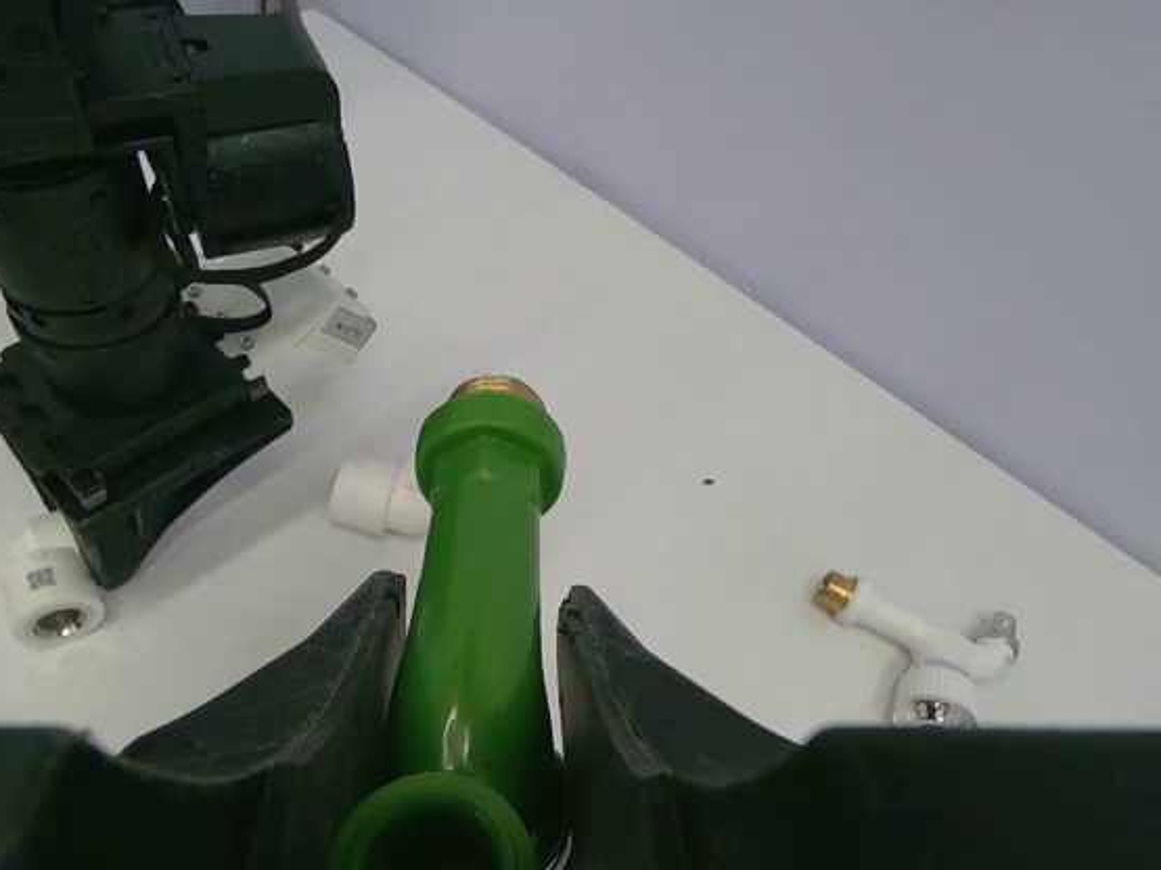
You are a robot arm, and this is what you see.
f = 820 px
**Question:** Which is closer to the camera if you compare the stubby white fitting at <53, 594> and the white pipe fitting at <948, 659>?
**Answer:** The stubby white fitting

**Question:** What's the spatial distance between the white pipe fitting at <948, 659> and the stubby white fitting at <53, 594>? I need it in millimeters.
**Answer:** 438 millimeters

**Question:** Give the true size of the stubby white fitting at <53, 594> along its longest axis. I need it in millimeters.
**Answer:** 51 millimeters

